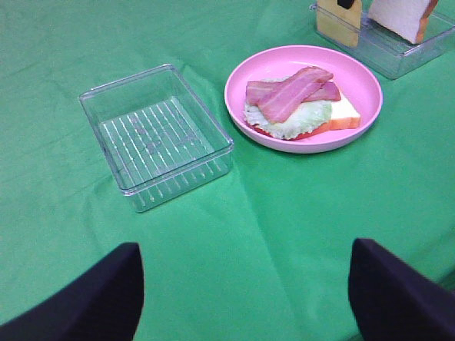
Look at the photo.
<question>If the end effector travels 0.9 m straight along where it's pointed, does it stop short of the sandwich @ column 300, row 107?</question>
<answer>No.</answer>
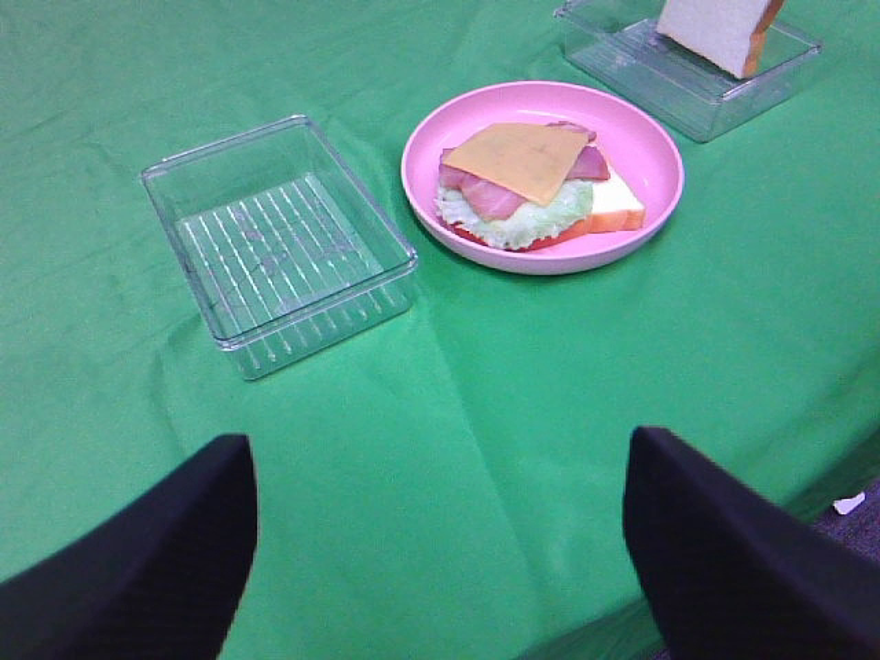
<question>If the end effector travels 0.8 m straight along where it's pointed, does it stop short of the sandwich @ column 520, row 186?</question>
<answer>No.</answer>
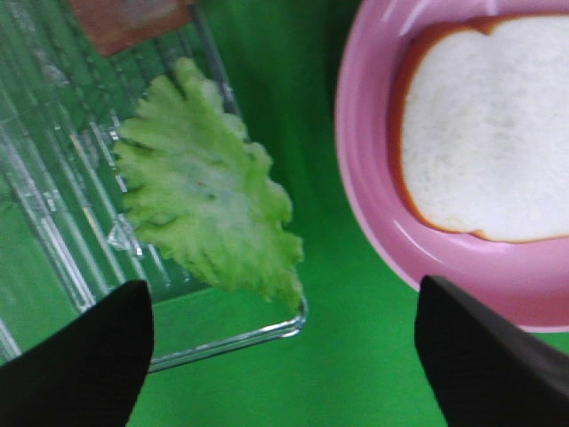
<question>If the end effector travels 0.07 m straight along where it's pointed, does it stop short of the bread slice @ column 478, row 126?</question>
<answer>Yes.</answer>
